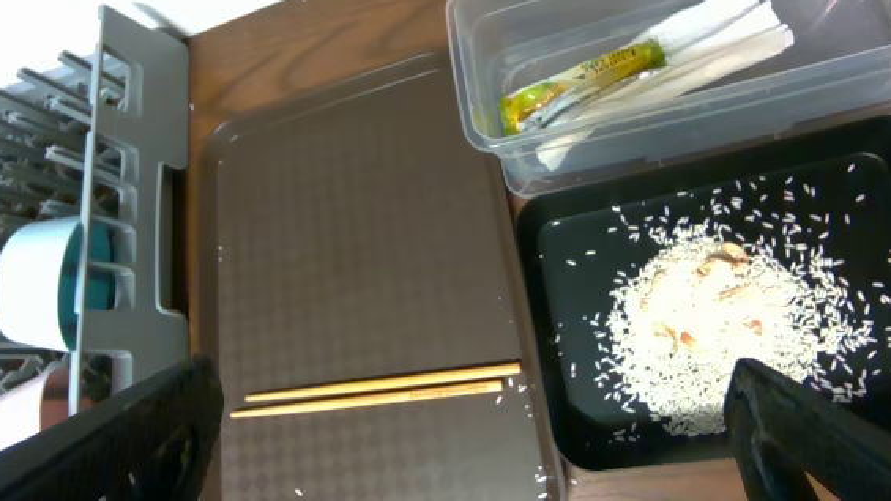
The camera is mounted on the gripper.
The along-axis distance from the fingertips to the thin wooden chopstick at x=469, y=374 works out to 0.23 m.
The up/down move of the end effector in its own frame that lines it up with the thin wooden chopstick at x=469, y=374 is 0.20 m down.
